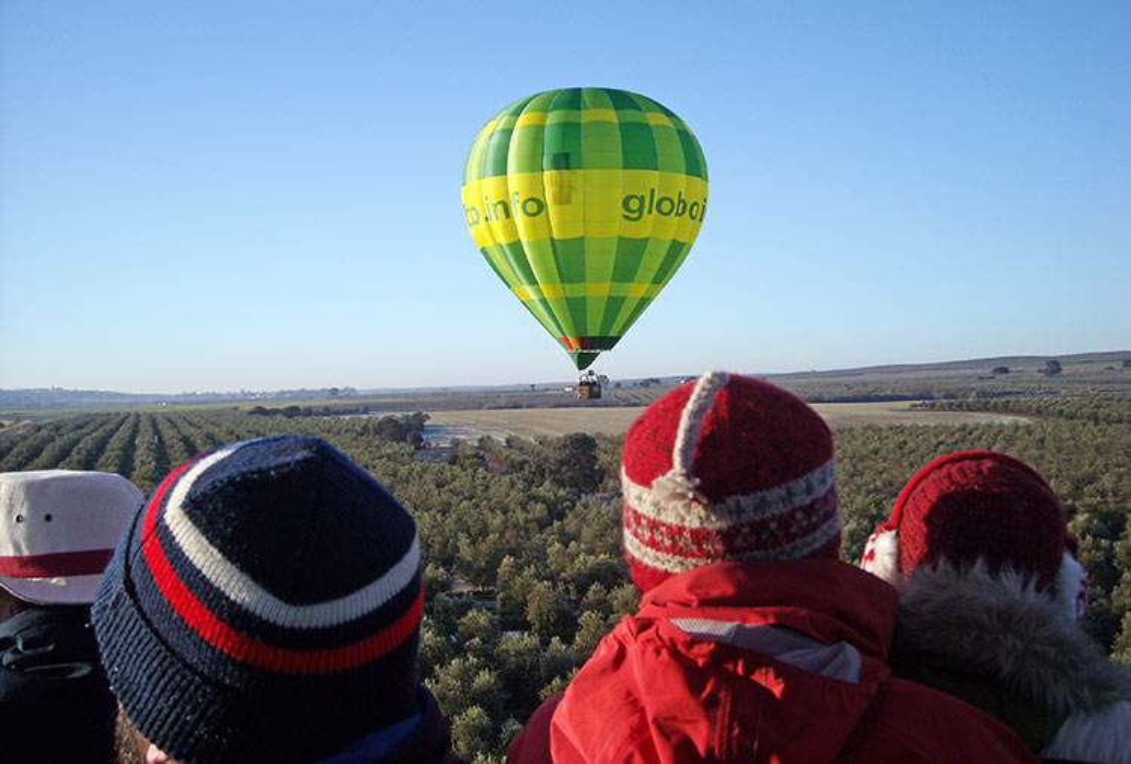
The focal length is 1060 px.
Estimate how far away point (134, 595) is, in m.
0.848
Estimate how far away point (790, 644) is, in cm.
90.0
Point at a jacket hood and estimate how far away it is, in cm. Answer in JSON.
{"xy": [787, 598], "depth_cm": 92.9}
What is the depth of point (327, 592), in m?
0.821
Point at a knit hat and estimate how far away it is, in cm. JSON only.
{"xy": [980, 526], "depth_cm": 110.0}
